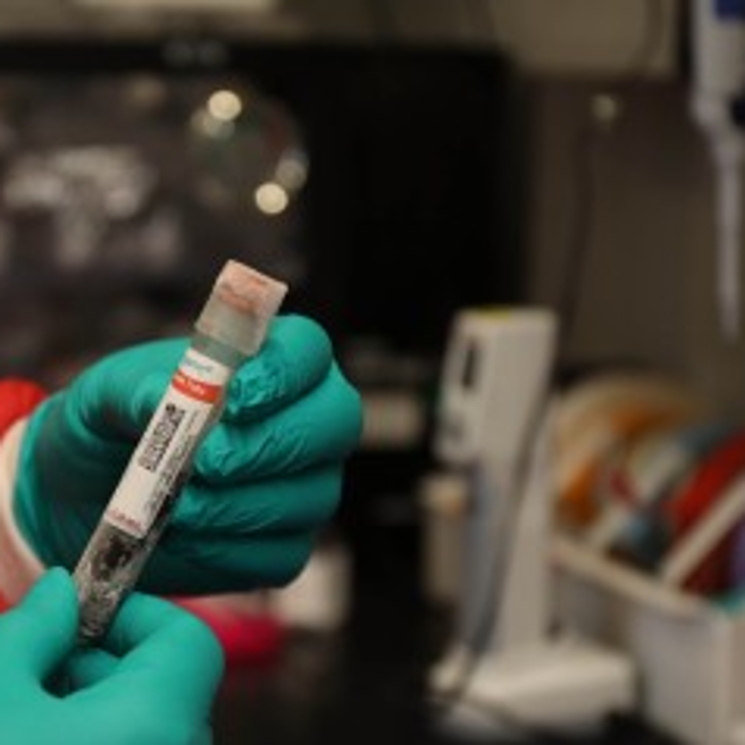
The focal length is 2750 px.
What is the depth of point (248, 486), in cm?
73.2
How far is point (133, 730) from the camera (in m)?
0.668
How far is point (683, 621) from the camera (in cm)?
95.2
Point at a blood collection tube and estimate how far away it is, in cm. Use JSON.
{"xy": [173, 442], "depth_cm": 68.8}
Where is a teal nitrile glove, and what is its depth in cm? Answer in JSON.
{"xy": [230, 477], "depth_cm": 72.6}
